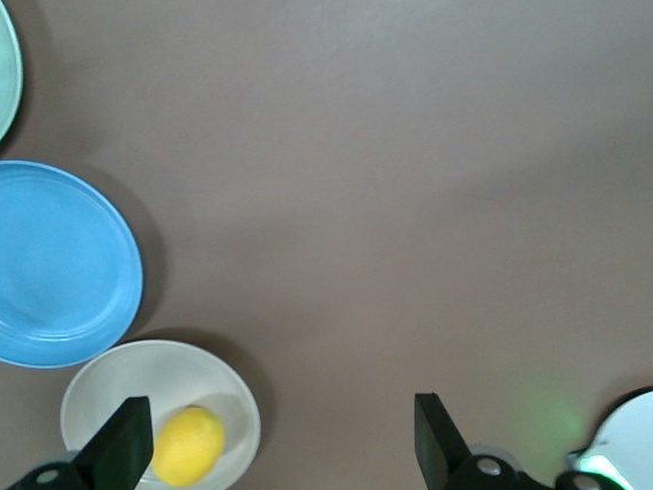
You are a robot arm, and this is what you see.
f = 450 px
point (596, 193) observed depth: 17 inches
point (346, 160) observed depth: 16 inches
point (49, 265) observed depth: 16 inches
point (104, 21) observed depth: 14 inches
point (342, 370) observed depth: 18 inches
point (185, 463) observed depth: 16 inches
